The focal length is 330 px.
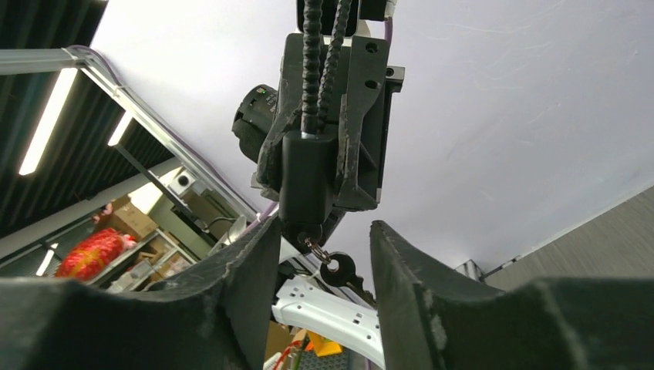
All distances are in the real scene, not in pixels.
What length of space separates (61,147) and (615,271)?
13.016 ft

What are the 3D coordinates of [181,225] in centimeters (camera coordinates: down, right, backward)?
(49.4, -184.2, -415.8)

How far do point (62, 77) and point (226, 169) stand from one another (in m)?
2.632

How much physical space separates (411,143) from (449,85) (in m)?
0.124

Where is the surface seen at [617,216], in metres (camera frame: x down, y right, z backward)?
(0.048, 0.447, -0.512)

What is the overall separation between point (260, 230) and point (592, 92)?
2.108 feet

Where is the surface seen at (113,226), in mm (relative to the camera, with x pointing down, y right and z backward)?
(446, -2384, -3666)

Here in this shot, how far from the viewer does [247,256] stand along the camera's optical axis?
9.5 centimetres

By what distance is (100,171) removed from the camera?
3.850m

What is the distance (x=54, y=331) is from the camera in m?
0.032

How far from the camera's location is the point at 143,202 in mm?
4057

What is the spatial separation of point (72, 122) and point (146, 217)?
50.87 inches

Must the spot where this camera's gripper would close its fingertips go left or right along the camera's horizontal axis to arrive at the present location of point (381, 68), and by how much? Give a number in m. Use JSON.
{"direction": "right", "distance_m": 0.031}

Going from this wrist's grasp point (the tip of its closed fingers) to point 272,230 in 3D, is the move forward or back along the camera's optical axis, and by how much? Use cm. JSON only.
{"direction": "back", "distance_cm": 2.0}

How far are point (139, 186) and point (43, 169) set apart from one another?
1271mm

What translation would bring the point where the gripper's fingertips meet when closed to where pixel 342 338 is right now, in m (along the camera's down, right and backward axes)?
(0.191, 0.022, -0.303)

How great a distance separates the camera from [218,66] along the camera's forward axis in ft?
2.218

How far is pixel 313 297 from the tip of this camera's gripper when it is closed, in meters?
0.350

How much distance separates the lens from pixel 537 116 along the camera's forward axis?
0.574 m

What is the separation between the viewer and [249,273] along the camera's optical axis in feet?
0.299

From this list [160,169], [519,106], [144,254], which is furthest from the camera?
[160,169]

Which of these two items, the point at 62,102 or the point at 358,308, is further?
the point at 62,102

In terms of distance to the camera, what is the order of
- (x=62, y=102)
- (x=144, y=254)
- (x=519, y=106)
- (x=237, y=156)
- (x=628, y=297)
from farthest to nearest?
(x=144, y=254), (x=62, y=102), (x=237, y=156), (x=519, y=106), (x=628, y=297)

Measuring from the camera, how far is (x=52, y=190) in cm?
340.3

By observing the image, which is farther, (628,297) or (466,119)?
(466,119)

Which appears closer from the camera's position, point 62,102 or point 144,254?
point 62,102

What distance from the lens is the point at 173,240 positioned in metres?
3.969
